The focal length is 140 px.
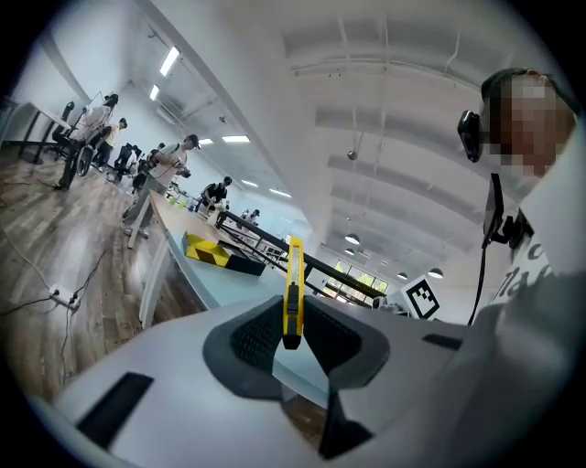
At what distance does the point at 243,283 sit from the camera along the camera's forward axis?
1.871 ft

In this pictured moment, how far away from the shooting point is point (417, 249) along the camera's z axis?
4.532 metres

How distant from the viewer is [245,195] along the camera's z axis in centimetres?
610.8

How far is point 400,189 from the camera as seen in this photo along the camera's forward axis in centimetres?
314.1

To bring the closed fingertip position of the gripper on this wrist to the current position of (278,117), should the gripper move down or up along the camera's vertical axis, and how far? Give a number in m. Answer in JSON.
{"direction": "up", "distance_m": 1.846}

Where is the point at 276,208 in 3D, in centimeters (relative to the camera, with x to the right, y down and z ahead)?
(-66.8, -98.4, 576.1)

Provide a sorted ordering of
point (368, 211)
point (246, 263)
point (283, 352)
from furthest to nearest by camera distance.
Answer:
point (368, 211)
point (246, 263)
point (283, 352)

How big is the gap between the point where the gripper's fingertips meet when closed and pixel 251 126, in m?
2.128

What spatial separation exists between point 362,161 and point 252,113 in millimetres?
2878

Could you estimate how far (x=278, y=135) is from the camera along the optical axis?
1987mm

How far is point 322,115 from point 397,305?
11.137 ft

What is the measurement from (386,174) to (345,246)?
3597mm

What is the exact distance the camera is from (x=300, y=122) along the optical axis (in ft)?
7.203

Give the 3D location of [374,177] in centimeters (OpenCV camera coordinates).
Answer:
(212.1, -142.2, 317.0)

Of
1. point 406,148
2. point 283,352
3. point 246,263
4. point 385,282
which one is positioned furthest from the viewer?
point 385,282

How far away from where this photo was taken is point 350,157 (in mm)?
2108

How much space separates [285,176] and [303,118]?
120.8 centimetres

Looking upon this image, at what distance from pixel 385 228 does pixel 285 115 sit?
5.161 metres

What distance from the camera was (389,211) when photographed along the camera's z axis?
13.544 ft

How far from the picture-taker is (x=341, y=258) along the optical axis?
604.3cm

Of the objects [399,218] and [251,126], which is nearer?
[251,126]

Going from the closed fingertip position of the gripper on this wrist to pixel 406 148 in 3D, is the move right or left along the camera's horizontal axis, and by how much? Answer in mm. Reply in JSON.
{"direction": "right", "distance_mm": 2289}

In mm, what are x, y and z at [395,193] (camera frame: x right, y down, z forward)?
(2974, -1130, 3405)

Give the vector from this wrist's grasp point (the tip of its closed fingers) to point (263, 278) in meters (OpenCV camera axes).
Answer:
(-0.185, 0.225, 0.684)

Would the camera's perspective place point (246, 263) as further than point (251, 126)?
No

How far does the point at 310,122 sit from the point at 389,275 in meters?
6.680

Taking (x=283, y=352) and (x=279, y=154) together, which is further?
(x=279, y=154)
